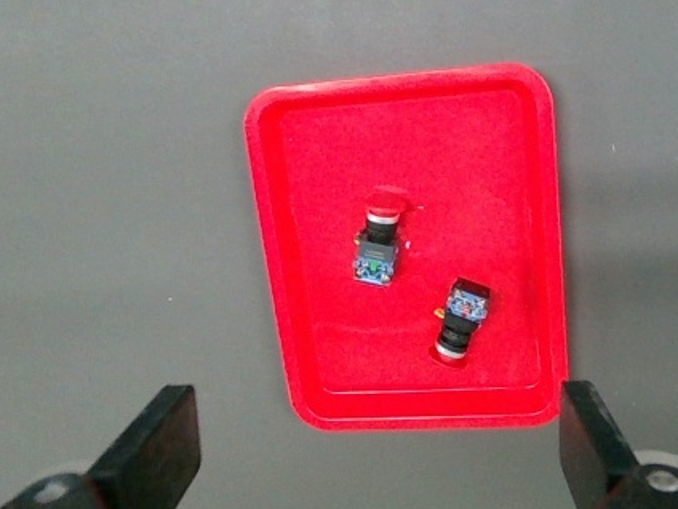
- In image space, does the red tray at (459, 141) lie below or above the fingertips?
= above
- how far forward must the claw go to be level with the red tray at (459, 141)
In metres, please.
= 0.391
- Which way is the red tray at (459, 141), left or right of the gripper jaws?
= right
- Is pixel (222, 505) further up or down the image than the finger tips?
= down
